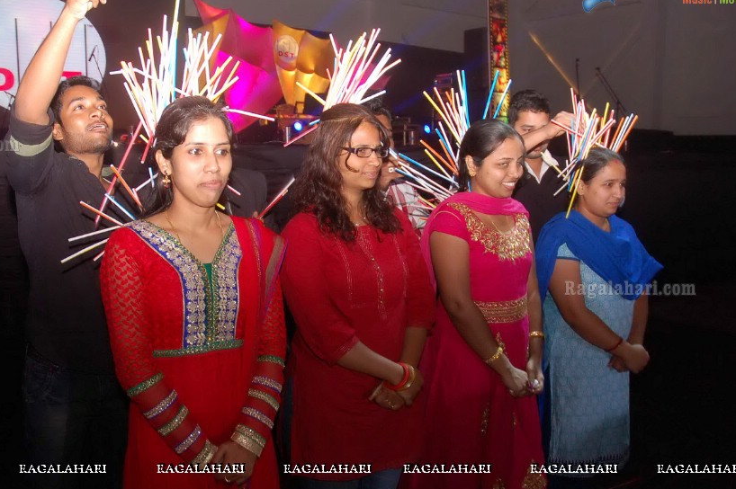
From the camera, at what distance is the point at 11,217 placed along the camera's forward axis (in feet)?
10.7

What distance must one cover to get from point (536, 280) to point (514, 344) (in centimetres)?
28

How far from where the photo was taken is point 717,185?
21.6 feet

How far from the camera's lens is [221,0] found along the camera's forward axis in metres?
7.94

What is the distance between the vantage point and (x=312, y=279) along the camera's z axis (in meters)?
1.78

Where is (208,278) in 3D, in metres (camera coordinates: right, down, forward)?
(-0.38, 0.08, 1.53)

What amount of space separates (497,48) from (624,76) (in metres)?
3.16

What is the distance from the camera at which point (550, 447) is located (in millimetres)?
2417

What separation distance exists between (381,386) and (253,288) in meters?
0.50

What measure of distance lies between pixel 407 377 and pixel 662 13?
33.0ft

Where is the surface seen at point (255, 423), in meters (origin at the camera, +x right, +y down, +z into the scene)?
(-0.27, 0.43, 1.55)

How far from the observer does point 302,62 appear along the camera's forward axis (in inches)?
262

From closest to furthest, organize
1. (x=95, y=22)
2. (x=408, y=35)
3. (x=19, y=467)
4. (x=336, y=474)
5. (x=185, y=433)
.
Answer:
1. (x=185, y=433)
2. (x=336, y=474)
3. (x=19, y=467)
4. (x=95, y=22)
5. (x=408, y=35)

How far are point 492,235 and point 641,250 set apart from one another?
28.2 inches

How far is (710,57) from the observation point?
9.92 meters

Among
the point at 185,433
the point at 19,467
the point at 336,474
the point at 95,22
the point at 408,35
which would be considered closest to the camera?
the point at 185,433

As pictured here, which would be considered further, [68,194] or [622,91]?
[622,91]

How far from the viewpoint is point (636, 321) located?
8.21ft

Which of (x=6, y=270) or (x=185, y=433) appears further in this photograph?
(x=6, y=270)

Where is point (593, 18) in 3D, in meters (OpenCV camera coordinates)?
(3.60, -3.62, 10.76)

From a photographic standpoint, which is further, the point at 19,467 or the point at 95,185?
the point at 19,467

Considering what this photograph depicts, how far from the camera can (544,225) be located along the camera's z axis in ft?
8.37

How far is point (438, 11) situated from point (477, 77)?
177 cm
